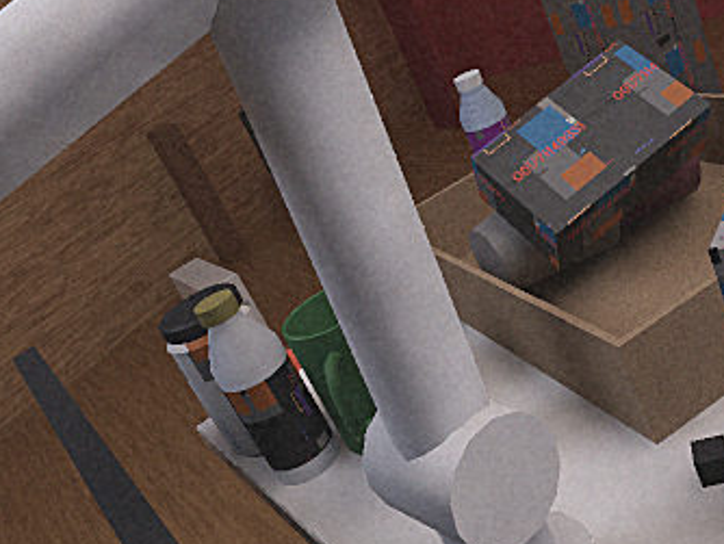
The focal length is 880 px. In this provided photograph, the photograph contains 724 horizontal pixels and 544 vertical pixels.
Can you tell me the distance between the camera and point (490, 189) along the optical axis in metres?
0.700

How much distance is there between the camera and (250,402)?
2.124ft

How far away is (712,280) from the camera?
51.3 cm

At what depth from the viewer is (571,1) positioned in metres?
1.948

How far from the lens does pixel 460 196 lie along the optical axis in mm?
880

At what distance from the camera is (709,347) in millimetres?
521

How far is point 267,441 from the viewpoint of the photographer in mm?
662

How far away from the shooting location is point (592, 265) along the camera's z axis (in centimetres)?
75.5
